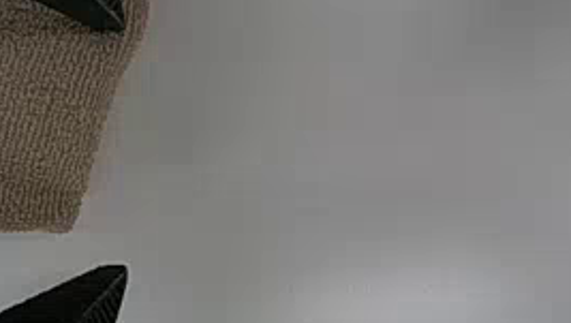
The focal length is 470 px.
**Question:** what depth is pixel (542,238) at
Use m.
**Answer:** 0.290 m.

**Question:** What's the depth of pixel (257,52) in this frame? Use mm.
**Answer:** 212 mm.

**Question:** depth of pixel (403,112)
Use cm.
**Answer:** 23.9 cm.

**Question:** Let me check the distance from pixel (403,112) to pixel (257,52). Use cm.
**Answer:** 8.2 cm.

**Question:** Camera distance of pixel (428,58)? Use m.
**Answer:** 0.234 m.

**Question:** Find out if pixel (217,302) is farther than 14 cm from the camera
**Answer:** Yes.

